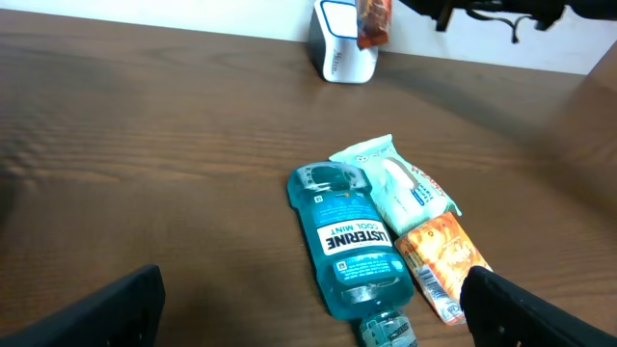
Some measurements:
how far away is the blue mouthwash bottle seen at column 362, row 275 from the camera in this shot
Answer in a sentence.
The camera is 21.2 centimetres from the blue mouthwash bottle seen at column 362, row 275.
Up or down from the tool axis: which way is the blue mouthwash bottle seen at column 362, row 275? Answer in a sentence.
For pointing at the blue mouthwash bottle seen at column 362, row 275, the required vertical shift in the end effector's frame is down.
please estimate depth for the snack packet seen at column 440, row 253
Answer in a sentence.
The depth is 23.7 centimetres.
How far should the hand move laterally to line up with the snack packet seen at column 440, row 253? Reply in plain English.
For the snack packet seen at column 440, row 253: 9.9 centimetres to the right.
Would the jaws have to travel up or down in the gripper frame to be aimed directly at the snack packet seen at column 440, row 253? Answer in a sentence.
In the tool frame, pointing straight at the snack packet seen at column 440, row 253 requires the gripper to move down.
